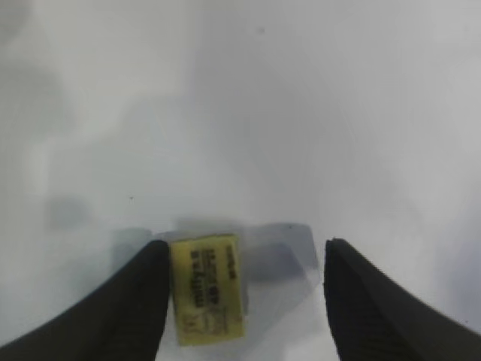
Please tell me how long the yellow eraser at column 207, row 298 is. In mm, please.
About 32 mm
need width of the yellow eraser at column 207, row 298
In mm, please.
About 21 mm
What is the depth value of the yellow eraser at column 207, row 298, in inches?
About 4.6 in
